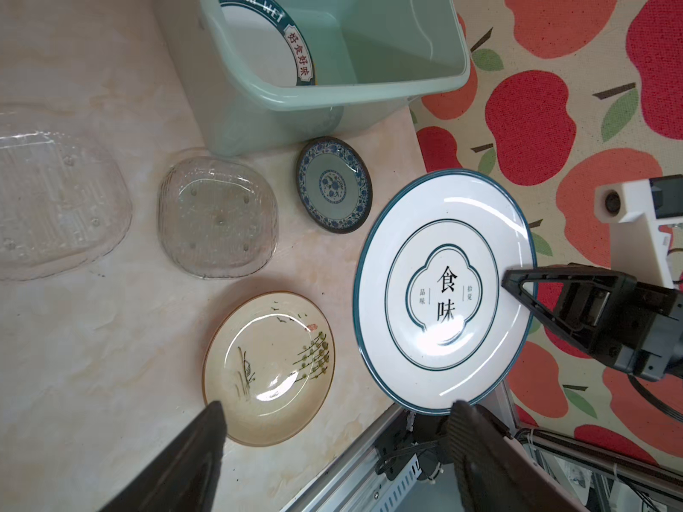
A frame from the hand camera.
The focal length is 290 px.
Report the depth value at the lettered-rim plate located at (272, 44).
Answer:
~0.406 m
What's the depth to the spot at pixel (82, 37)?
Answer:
~0.310 m
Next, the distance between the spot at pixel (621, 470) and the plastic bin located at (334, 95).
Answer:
~0.832 m
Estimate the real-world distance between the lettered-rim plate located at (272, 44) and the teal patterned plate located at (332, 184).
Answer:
~0.205 m
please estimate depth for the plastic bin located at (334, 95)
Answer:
~0.258 m
